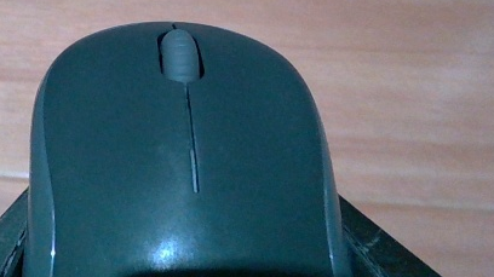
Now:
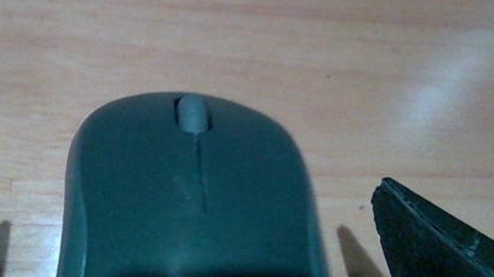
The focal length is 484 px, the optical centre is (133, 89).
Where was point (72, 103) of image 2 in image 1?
[78, 3]
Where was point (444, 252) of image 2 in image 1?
on the gripper
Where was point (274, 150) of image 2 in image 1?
moved
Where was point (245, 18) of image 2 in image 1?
out of view
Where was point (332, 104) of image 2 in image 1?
[242, 9]
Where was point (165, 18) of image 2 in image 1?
out of view
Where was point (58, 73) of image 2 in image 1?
out of view
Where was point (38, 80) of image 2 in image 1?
out of view
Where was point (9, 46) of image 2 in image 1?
out of view
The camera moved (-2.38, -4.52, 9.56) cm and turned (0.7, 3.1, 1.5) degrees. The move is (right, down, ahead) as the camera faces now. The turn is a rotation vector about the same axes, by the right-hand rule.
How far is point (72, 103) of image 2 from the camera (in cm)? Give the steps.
Same point in image 1: (78, 3)
Lens distortion: small
Without the rotation = (78, 3) rotated by (-0.7, -3.1, -1.5) degrees = (49, 10)
Shift in y = 10 - 103 = -93 px
Pixels from centre = 10 - 89 = -79 px
Depth = (focal length × move down - pixels from centre × move ahead) / shift = (484 × (-4.52) - (-79) × 9.56) / (-93) = (-2187.68 - (-755.24)) / (-93) = -1432.44 / (-93) = 15.4 cm
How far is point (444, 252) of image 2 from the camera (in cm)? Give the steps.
Same point in image 1: it moves with the camera, so can't triangulate
Depth ≈ 8.0 cm
